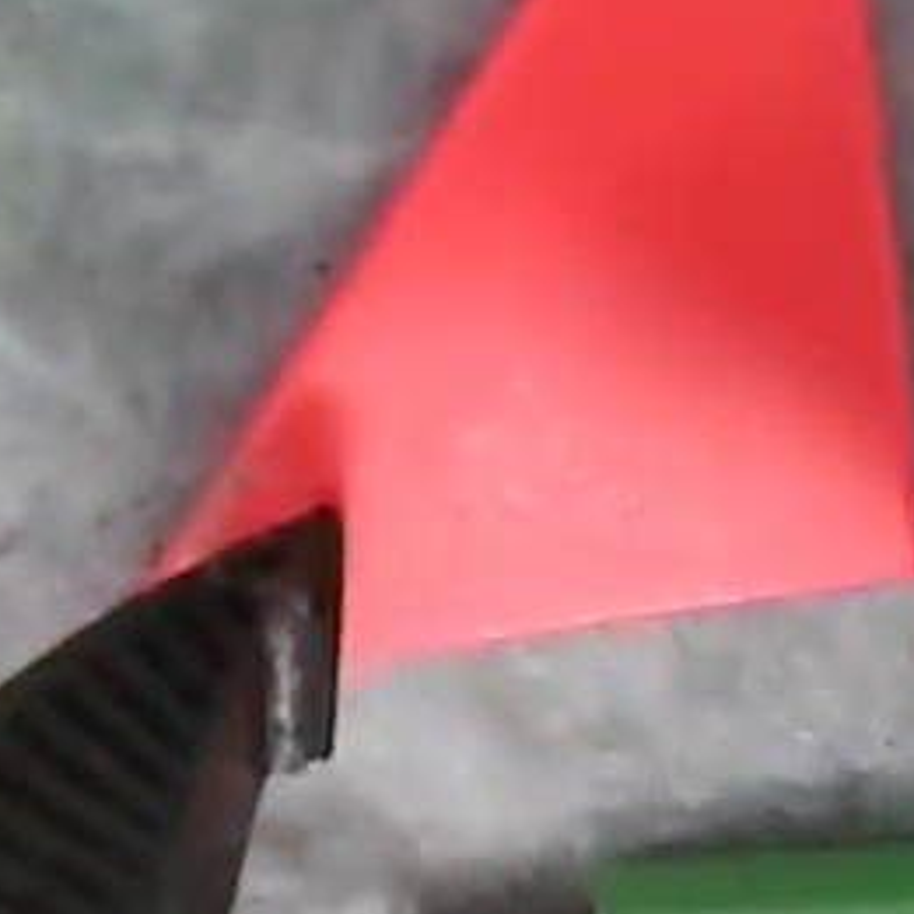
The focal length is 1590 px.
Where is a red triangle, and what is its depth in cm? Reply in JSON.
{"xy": [597, 383], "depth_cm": 11.1}
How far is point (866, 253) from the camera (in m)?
0.106
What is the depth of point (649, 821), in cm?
13.8
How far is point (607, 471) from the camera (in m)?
0.114
